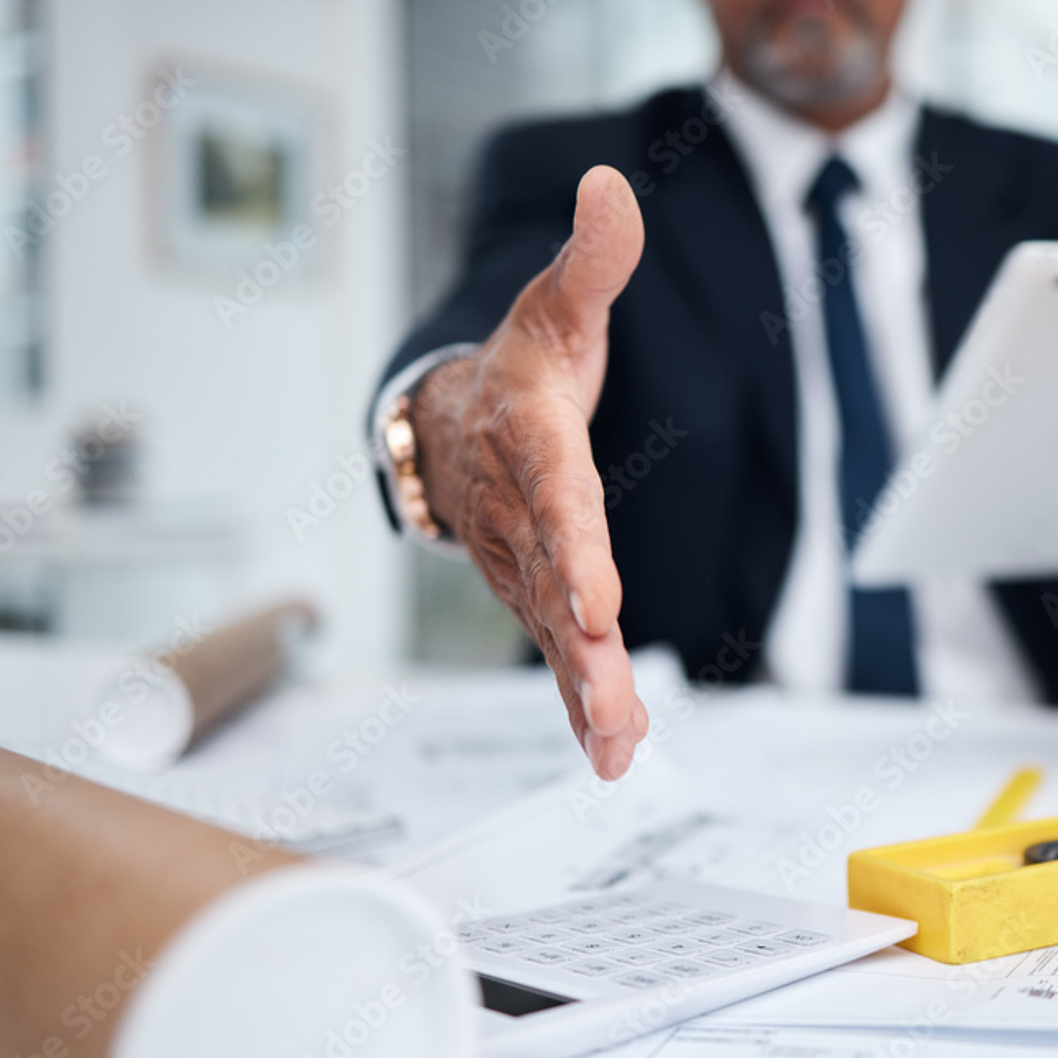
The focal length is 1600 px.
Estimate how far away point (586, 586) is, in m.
0.448
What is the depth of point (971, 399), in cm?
67.9
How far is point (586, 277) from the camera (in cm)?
50.0
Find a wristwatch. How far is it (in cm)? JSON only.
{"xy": [407, 469], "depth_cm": 64.1}
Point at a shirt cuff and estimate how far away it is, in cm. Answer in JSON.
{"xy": [380, 441], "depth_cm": 68.0}
